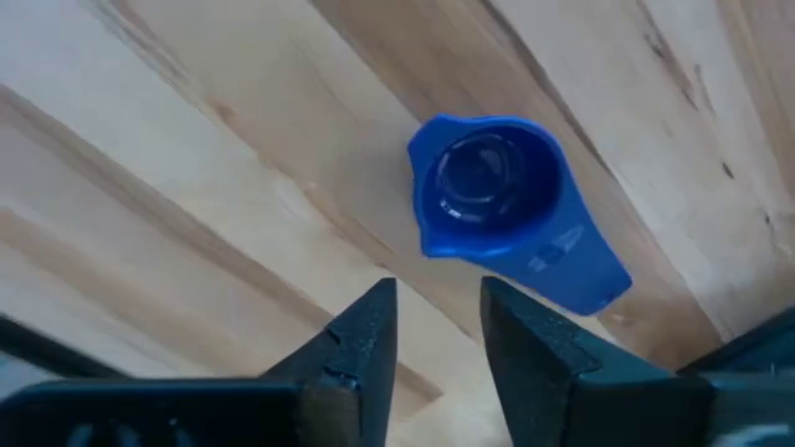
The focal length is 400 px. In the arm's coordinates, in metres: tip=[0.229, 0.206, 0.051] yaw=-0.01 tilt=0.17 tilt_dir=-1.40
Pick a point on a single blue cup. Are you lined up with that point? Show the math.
Single blue cup: pixel (492, 193)
Spot straight below the gripper: (431, 218)
Error right in the picture ≈ 0.026 m
Error up in the picture ≈ 0.001 m
Picture right, in the arm's axes = (cos(yaw), sin(yaw)) = (cos(-0.01), sin(-0.01)) = (1.000, -0.010)
Picture up, in the arm's axes = (-sin(yaw), cos(yaw)) = (0.010, 1.000)
Move = error right × picture right + error up × picture up = 0.026 × (1.000, -0.010) + 0.001 × (0.010, 1.000) = (0.026, 0.001) m
Target = tip + move = (0.229, 0.206) + (0.026, 0.001) = (0.255, 0.207) m
Distance to move = √(0.026² + 0.001²) = 0.026 m
Lined up (within 0.02 m)? 0.026 ≥ 0.02, so no
